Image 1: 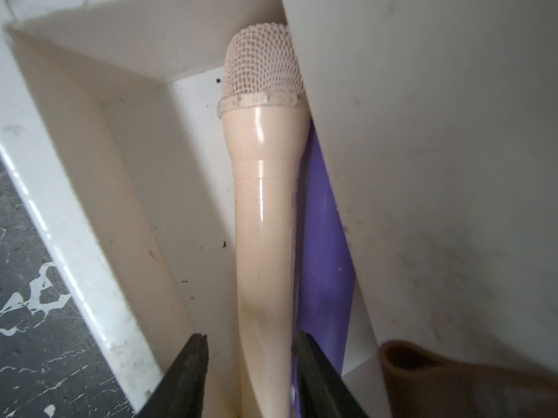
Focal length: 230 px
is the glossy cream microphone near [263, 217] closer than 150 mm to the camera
Yes
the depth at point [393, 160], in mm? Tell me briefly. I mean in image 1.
It's 66 mm away.
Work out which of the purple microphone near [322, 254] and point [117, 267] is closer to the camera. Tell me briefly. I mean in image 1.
Point [117, 267] is closer.
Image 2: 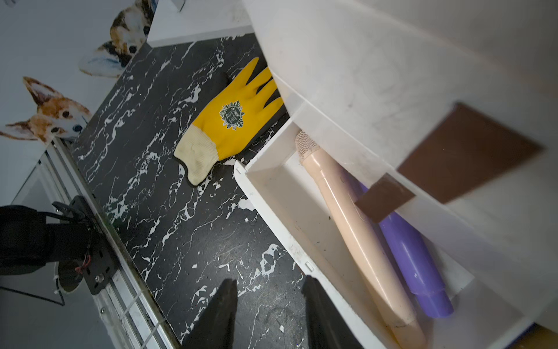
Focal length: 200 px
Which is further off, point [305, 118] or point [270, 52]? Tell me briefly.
Farther: point [305, 118]
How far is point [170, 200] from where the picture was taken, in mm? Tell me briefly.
About 350 mm from the camera.
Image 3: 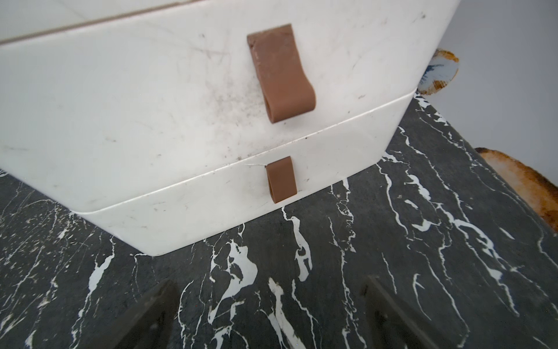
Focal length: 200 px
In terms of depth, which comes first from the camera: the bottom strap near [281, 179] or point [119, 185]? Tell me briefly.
point [119, 185]
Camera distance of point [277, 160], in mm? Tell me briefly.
The depth is 144 mm.
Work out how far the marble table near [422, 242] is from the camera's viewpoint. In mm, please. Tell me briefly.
Close to 162 mm.
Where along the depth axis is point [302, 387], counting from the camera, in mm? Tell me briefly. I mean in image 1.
Depth: 73 mm.
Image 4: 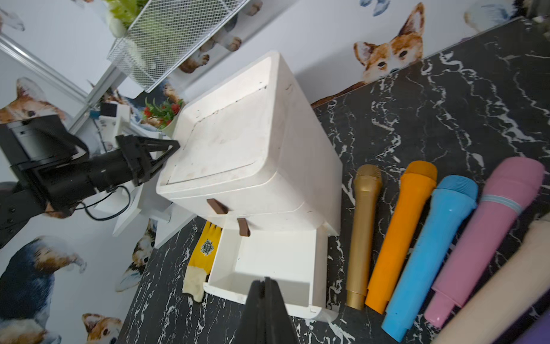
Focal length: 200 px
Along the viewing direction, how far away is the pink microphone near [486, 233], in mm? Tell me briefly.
About 268 mm.
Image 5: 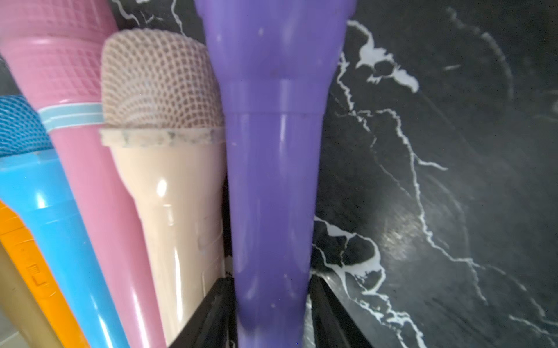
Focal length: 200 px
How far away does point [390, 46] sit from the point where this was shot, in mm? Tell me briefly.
It's 77 mm away.
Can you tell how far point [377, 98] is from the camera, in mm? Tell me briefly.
Depth: 82 mm.
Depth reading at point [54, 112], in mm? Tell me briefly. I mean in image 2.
485 mm.
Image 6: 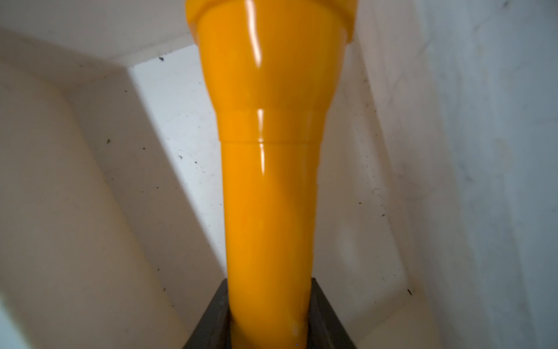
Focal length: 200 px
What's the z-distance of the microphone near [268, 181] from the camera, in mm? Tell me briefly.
59 mm.
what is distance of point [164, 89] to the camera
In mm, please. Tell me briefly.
The camera is 115 mm from point [164, 89].
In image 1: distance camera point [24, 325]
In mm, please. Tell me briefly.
Point [24, 325] sits about 120 mm away.
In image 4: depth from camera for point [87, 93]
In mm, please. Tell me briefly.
Roughly 732 mm from the viewpoint.
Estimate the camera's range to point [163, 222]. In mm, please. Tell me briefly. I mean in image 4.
It's 751 mm away.
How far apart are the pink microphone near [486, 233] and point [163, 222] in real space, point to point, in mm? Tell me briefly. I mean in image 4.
860 mm
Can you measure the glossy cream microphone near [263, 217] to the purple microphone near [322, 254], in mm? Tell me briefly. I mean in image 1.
Estimated: 35 mm.
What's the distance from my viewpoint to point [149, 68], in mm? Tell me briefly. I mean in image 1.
Point [149, 68] sits about 102 mm away.
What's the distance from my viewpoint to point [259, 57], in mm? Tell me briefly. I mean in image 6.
It's roughly 51 mm from the lens.
